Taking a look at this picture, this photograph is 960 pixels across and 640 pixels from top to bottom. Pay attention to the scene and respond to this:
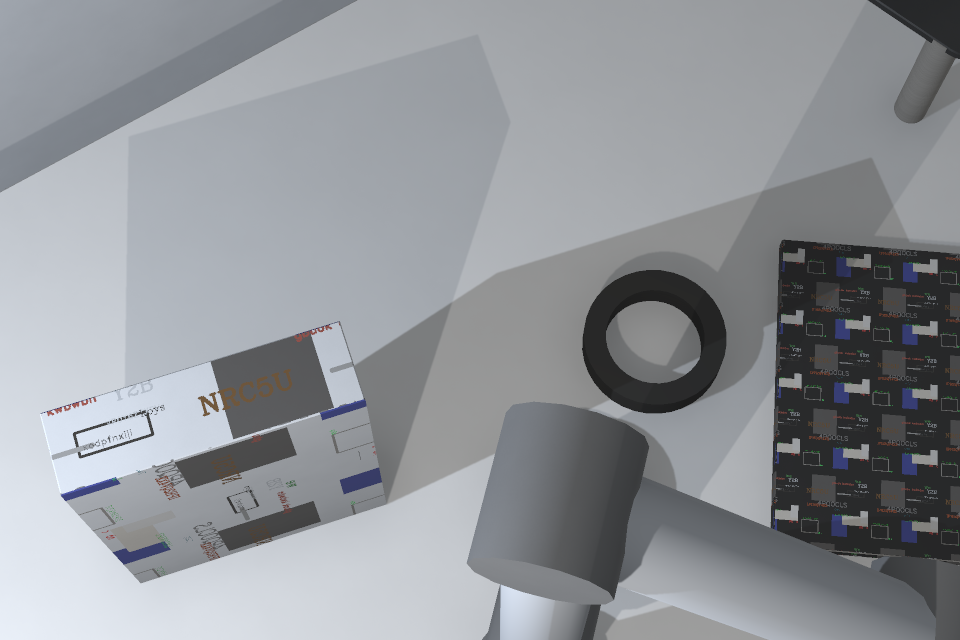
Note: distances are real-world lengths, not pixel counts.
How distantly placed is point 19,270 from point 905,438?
703mm

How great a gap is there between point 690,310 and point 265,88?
1.298ft

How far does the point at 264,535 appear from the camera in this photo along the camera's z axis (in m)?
1.29

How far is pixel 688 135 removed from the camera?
1426 mm

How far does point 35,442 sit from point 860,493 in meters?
0.63

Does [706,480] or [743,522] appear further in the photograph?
[706,480]

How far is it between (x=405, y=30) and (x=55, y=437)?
1.781ft

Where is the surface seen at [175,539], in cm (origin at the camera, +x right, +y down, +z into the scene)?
(-21.3, 15.3, 121.9)

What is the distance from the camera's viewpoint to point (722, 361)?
4.378 feet

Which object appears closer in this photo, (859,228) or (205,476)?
(205,476)

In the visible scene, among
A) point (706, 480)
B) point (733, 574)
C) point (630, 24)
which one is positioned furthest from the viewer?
point (630, 24)

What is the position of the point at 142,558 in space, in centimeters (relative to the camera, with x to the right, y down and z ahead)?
(-23.9, 16.9, 123.7)

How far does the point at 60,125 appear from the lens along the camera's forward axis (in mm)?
1514

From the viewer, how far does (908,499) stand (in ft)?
4.29

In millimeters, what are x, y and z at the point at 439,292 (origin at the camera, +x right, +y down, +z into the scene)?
(-32, -22, 1379)

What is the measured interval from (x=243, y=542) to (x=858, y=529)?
0.46 metres

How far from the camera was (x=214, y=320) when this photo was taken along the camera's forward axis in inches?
53.96

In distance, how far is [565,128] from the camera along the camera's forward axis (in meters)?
1.43

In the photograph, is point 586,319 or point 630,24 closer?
point 586,319

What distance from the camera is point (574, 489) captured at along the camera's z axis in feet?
2.45

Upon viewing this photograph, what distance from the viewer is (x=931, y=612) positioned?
2.876 feet

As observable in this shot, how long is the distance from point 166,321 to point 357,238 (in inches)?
6.47

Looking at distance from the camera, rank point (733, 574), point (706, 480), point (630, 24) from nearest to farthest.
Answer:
point (733, 574) < point (706, 480) < point (630, 24)
